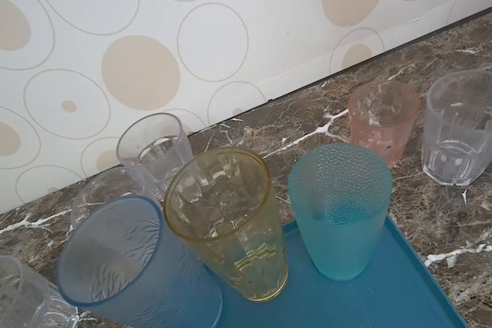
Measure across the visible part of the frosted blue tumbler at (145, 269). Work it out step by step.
True span ~ 7.6 cm
Edges: (125, 324), (164, 222)
Span in pixels = sqrt((164 - 125)**2 + (324 - 222)**2) = 109 px
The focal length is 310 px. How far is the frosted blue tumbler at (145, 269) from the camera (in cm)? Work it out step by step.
Distance = focal length * true span / span in pixels = 310 * 7.6 / 109 = 21.6 cm
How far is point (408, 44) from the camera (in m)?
0.524
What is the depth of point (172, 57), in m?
0.441
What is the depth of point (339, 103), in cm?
46.2
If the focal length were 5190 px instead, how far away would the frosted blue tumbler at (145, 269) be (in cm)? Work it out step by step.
Distance = focal length * true span / span in pixels = 5190 * 7.6 / 109 = 361.9 cm
